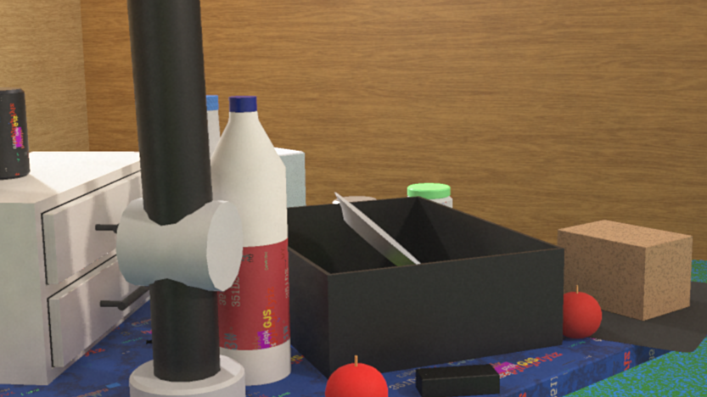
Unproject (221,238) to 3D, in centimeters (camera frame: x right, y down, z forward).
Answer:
(-13.0, 4.0, 97.1)

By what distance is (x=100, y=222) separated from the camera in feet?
3.92

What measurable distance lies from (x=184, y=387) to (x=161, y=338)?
0.179ft

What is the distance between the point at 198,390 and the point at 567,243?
24.07 inches

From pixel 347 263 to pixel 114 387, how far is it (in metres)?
0.51

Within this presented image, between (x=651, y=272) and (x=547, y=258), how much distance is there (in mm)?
195

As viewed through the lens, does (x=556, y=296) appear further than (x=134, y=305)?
No

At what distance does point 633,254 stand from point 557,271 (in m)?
0.16

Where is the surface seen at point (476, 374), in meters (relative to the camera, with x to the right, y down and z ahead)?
(0.129, 0.185, 1.031)

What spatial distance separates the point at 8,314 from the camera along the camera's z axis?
1.07 m

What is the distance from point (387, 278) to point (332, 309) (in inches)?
2.79

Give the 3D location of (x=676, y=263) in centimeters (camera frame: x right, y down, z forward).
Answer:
(42.8, 8.6, 130.2)

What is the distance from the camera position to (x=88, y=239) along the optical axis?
3.806 feet

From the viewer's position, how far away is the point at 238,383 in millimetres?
998

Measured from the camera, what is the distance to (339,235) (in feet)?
4.88

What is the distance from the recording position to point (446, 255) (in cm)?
144.7

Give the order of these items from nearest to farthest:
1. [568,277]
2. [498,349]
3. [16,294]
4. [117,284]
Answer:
[16,294] < [498,349] < [117,284] < [568,277]

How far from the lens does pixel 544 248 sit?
1198mm

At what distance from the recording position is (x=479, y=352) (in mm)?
1144

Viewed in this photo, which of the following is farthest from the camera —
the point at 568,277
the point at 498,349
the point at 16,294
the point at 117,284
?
the point at 568,277

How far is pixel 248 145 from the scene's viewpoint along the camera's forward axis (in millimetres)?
1039

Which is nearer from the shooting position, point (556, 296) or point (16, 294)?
point (16, 294)
